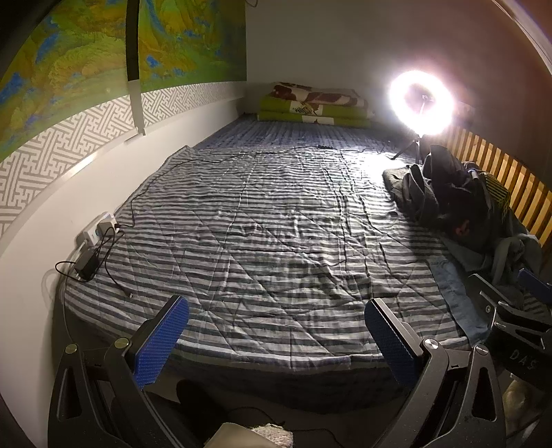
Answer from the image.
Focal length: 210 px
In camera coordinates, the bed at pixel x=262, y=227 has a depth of 522 millimetres.
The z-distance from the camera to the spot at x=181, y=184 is 718 millimetres.
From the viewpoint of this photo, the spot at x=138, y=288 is 379 millimetres away.
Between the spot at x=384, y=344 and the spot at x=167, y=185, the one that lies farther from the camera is the spot at x=167, y=185.
